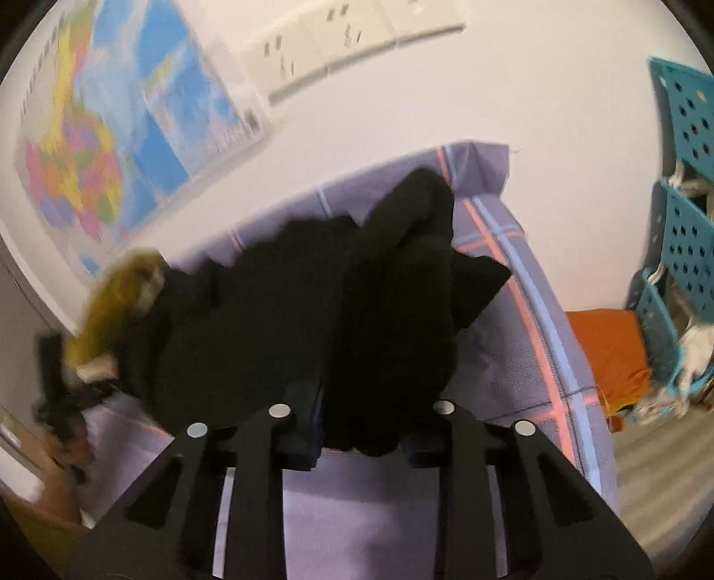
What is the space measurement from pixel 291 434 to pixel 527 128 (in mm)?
381

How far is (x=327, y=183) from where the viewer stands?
33.8 cm

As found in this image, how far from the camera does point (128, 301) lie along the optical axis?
1.215 feet

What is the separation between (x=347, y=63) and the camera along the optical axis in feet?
0.805

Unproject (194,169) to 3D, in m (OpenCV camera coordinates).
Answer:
(-0.245, -0.186, 0.331)

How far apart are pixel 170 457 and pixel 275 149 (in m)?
0.377

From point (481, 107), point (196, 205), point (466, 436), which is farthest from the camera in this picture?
point (196, 205)

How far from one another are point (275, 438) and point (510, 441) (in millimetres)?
68

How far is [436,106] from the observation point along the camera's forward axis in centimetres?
26.1

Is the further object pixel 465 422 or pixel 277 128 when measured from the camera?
pixel 277 128

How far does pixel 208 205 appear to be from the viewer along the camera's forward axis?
385mm

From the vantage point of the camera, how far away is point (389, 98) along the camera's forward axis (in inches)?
10.58

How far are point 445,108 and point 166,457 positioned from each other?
0.373 meters

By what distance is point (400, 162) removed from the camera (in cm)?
30.1

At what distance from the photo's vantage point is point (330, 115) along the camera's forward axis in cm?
29.6

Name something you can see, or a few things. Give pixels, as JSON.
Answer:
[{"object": "map", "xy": [103, 147]}]

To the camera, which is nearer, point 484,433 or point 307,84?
point 484,433

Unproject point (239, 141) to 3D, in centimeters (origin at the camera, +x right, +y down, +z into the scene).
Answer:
(-15.9, -20.7, 30.7)
